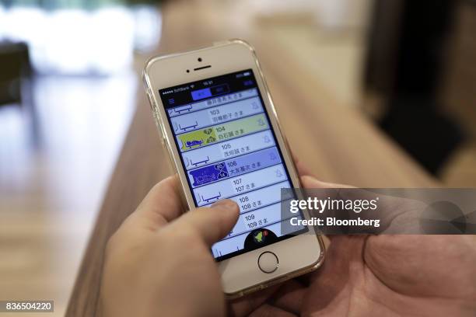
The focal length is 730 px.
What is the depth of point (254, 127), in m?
0.367
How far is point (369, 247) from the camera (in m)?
0.356
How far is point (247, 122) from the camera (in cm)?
36.7
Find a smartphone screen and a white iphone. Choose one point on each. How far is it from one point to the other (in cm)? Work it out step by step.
Smartphone screen: pixel (230, 156), depth ≈ 35.8 cm
White iphone: pixel (232, 158), depth ≈ 35.7 cm
Gap in the image plane ≈ 0.2 cm
Depth gap = 35.8 − 35.7 = 0.1 cm
Total distance = √(gap in the image plane² + depth gap²) = √(0.2² + 0.1²) = 0.2 cm
